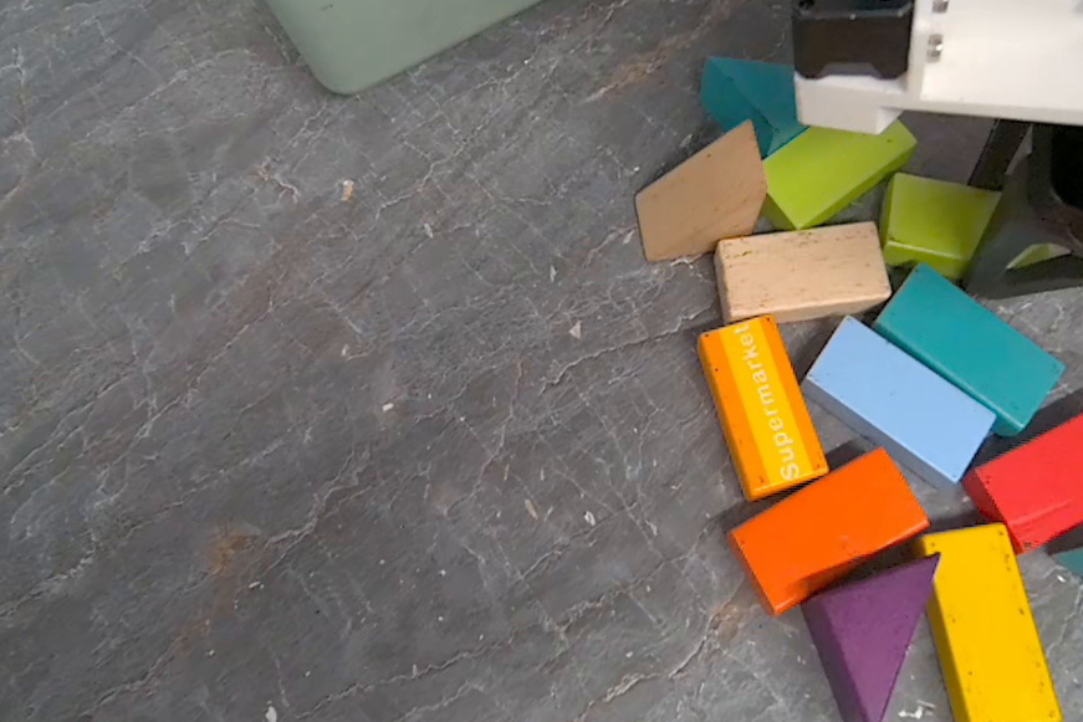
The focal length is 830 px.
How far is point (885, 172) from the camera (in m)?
0.33
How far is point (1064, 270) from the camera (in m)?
0.26
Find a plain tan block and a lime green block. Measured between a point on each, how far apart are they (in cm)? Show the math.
Plain tan block: pixel (793, 275), depth ≈ 30.9 cm
Lime green block: pixel (827, 165), depth ≈ 32.1 cm
Offset across the image ≈ 4.4 cm
Depth offset = 32.1 − 30.9 = 1.2 cm
Straight-line distance = √(offset across the image² + depth offset²) = √(4.4² + 1.2²) = 4.6 cm
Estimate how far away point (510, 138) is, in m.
0.35
